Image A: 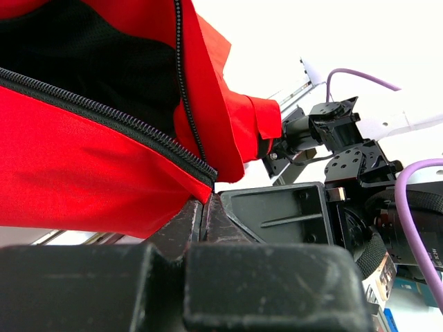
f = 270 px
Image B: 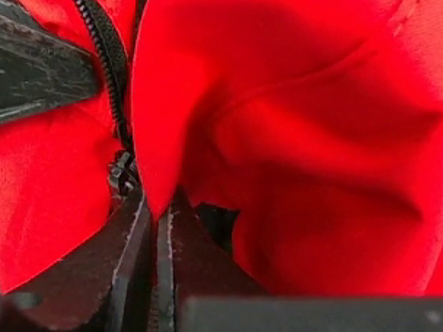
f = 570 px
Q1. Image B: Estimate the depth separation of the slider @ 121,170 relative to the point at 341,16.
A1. The difference in camera distance, the slider @ 121,170 minus the point at 341,16, is 1.1 inches.

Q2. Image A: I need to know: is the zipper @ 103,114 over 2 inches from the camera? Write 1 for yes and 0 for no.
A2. 1

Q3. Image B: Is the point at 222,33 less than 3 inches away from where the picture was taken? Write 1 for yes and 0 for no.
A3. 0

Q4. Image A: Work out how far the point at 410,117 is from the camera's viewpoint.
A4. The depth of the point at 410,117 is 14.1 inches.

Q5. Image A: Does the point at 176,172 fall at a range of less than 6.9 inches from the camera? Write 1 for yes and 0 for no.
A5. 1

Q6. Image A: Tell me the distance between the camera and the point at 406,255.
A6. The photo places the point at 406,255 at a depth of 8.6 inches.

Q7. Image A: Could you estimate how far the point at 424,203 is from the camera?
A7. The z-distance from the camera to the point at 424,203 is 8.3 inches.

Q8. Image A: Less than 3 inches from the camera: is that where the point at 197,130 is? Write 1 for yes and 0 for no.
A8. 0

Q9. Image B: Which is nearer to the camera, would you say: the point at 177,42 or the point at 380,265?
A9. The nearer to the camera, of the point at 177,42 and the point at 380,265, is the point at 177,42.

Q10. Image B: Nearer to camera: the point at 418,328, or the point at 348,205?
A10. Of the point at 418,328 and the point at 348,205, the lower depth value goes to the point at 418,328.

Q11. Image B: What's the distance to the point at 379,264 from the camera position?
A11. Looking through the camera, the point at 379,264 is about 5.8 inches away.

